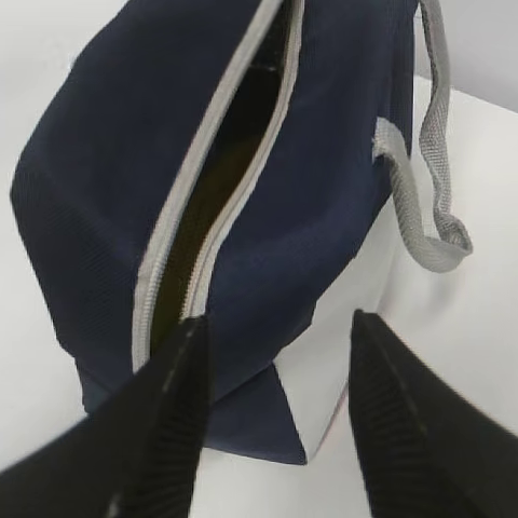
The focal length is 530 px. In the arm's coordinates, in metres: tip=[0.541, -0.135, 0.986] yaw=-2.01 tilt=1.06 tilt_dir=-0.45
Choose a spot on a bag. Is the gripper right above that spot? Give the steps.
Bag: at (268, 172)
Going straight down, the gripper lands at: (267, 516)
Error right in the image: about -0.002 m
Error up in the image: about 0.091 m
Image right, in the arm's axes = (cos(yaw), sin(yaw)) = (cos(-2.01), sin(-2.01)) = (-0.425, -0.905)
Image up, in the arm's axes = (-sin(yaw), cos(yaw)) = (0.905, -0.425)
Move = error right * image right + error up * image up = -0.002 * (-0.425, -0.905) + 0.091 * (0.905, -0.425) = (0.083, -0.037) m
New position = tip + move = (0.541, -0.135) + (0.083, -0.037) = (0.624, -0.172) m
Length of the move = sqrt(0.083^2 + (-0.037)^2) = 0.091 m
Lined up (within 0.02 m)? 0.091 >= 0.02, so no
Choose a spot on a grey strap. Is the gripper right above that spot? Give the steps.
Grey strap: at (440, 256)
Going straight down, the gripper lands at: (267, 516)
Error right in the image: about 0.080 m
Error up in the image: about 0.088 m
Image right, in the arm's axes = (cos(yaw), sin(yaw)) = (cos(-2.01), sin(-2.01)) = (-0.425, -0.905)
Image up, in the arm's axes = (-sin(yaw), cos(yaw)) = (0.905, -0.425)
Move = error right * image right + error up * image up = 0.080 * (-0.425, -0.905) + 0.088 * (0.905, -0.425) = (0.046, -0.110) m
New position = tip + move = (0.541, -0.135) + (0.046, -0.110) = (0.587, -0.245) m
Length of the move = sqrt(0.046^2 + (-0.110)^2) = 0.119 m
Lined up (within 0.02 m)? 0.119 >= 0.02, so no
